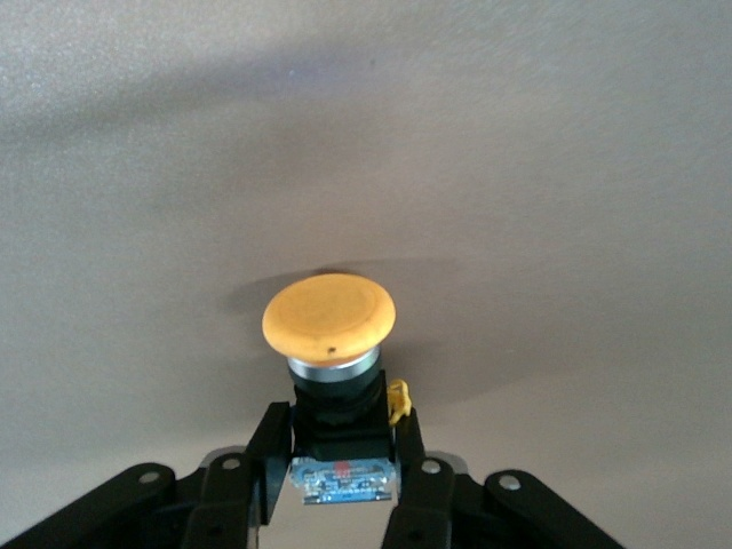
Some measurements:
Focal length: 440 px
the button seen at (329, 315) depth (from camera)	12 centimetres.
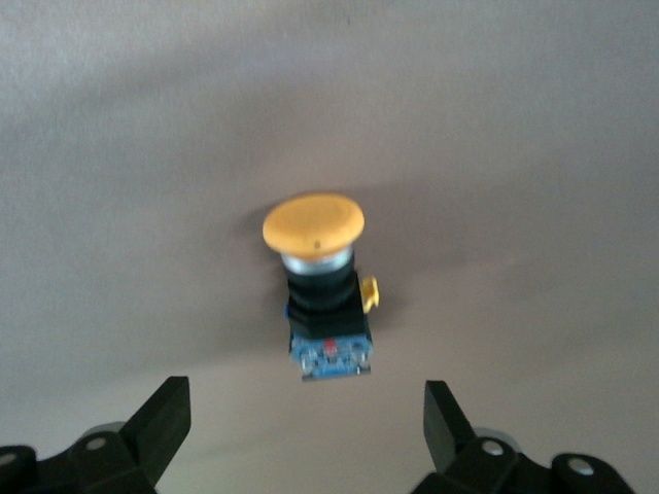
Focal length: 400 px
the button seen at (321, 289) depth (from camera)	16 centimetres.
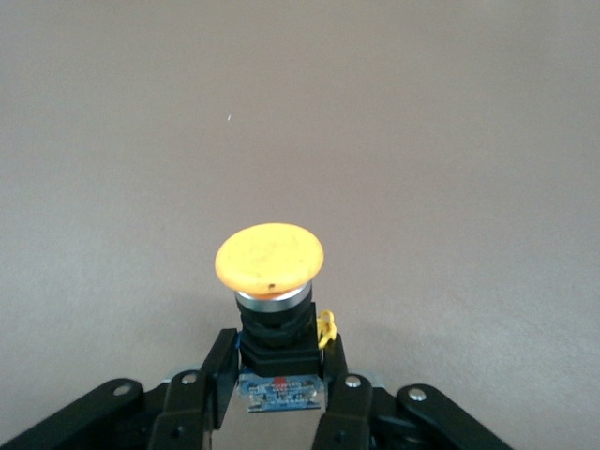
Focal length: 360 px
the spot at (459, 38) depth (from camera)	32 centimetres.
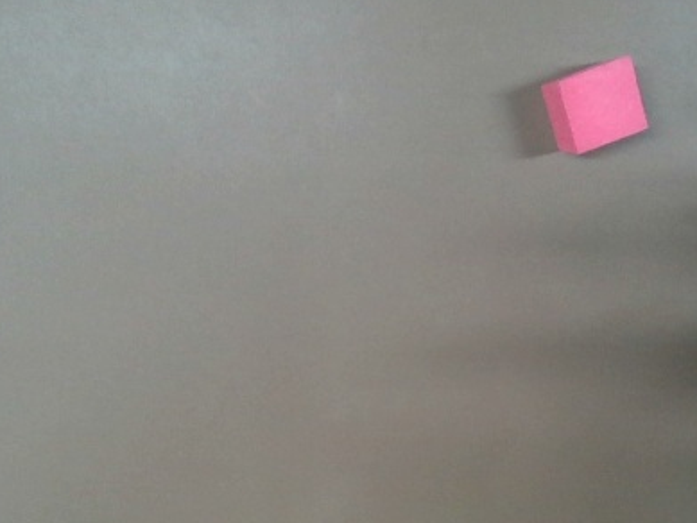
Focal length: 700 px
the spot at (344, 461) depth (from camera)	68 centimetres.
